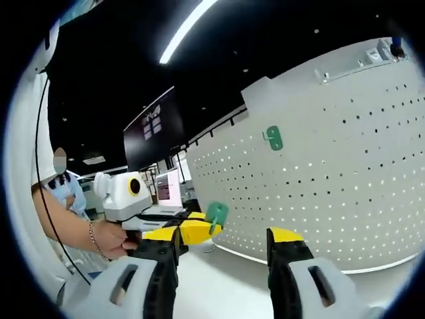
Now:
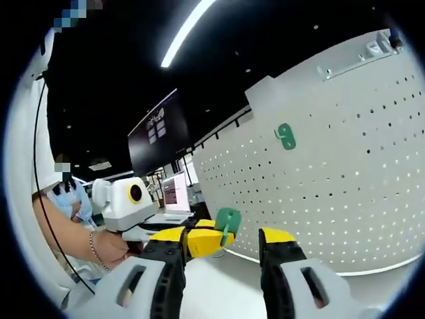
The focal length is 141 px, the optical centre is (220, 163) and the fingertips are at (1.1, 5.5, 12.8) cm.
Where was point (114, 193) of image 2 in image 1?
[116, 185]
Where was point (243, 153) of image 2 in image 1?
[234, 151]
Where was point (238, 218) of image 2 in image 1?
[226, 212]
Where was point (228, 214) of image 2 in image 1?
[217, 207]
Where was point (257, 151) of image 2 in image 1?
[246, 150]
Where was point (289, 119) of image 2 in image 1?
[279, 121]
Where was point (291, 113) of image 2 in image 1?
[282, 114]
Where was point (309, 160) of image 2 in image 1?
[298, 160]
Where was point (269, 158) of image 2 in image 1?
[258, 158]
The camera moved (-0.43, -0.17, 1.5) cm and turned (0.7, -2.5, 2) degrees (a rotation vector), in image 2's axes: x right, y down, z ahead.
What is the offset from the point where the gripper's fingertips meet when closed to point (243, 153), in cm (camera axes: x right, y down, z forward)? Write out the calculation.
Same point in image 1: (234, 151)
Lens distortion: small
Corrected for the turn = (234, 151) rotated by (-0.7, 2.5, -2) degrees = (240, 152)
Disparity in x = 240 - 243 = -3 px, too small to triangulate
Depth ≈ 30.2 cm
Right of the camera = (x - centre x) * depth / focal length = (243 - 220) * 30.2 / 141 = 4.9 cm
Down from the camera = (y - centre y) * depth / focal length = (153 - 163) * 30.2 / 141 = -2.1 cm
Offset = (right, down, depth) - fingertips = (4.9, -2.1, 30.2) - (1.1, 5.5, 12.8) = (3.8, -7.6, 17.4) cm
Between the fingers? no
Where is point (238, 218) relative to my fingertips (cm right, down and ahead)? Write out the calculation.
Same point in image 1: (226, 212)
Lens distortion: small
Corrected for the turn = (226, 212) rotated by (-0.7, 2.5, -2) degrees = (234, 214)
Disparity in x = 234 - 238 = -4 px, too small to triangulate
Depth ≈ 13.8 cm
Right of the camera ≈ 1.9 cm
Down from the camera ≈ 5.8 cm
Offset = (right, down, depth) - fingertips = (1.9, 5.8, 13.8) - (1.1, 5.5, 12.8) = (0.8, 0.3, 1.0) cm
Between the fingers? maybe
